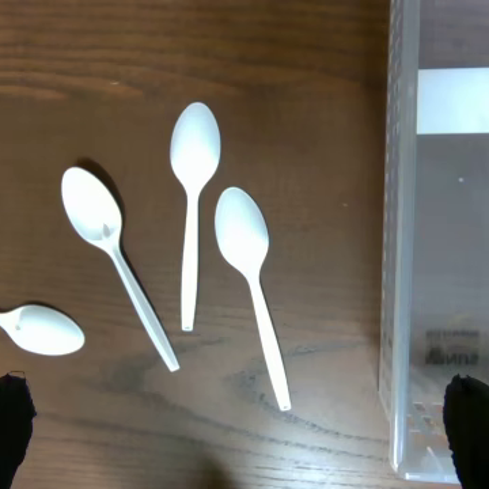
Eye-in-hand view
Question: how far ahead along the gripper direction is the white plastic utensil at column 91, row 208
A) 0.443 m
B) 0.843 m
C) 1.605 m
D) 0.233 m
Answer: D

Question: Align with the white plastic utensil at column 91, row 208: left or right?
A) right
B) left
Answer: B

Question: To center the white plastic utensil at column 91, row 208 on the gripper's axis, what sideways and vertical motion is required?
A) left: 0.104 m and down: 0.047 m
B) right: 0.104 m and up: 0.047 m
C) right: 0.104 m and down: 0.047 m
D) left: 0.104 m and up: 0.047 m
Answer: A

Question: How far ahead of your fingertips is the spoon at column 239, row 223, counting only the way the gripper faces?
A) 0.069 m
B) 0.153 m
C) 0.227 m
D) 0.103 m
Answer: C

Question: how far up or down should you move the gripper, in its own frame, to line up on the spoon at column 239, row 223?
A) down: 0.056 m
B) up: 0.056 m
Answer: A

